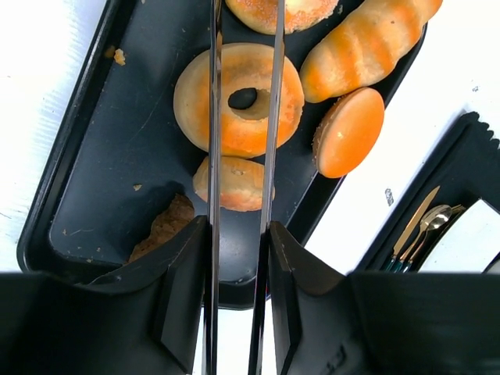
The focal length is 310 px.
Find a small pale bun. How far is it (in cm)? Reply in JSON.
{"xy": [242, 176], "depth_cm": 21.2}
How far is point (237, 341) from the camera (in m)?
0.38
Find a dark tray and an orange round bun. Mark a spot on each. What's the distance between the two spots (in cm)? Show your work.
Dark tray: pixel (120, 140), depth ≈ 22.0 cm
Orange round bun: pixel (348, 132), depth ≈ 25.6 cm
Offset in the image plane ≈ 17.6 cm
Depth offset = 25.6 - 22.0 = 3.6 cm
Total distance = √(offset in the image plane² + depth offset²) = √(17.6² + 3.6²) = 18.0 cm
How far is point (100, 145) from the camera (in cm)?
21.6
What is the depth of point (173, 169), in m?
0.25
